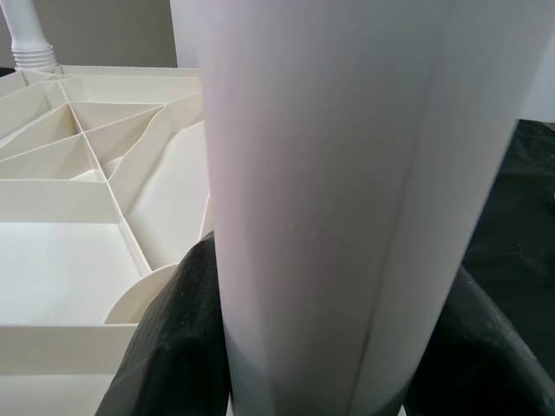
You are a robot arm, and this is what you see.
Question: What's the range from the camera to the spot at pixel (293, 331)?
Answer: Somewhere near 5 cm.

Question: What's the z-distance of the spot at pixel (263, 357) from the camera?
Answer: The camera is 6 cm from the spot at pixel (263, 357).

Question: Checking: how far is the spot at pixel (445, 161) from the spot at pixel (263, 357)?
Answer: Close to 4 cm.

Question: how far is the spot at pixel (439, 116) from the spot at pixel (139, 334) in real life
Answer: I get 6 cm.

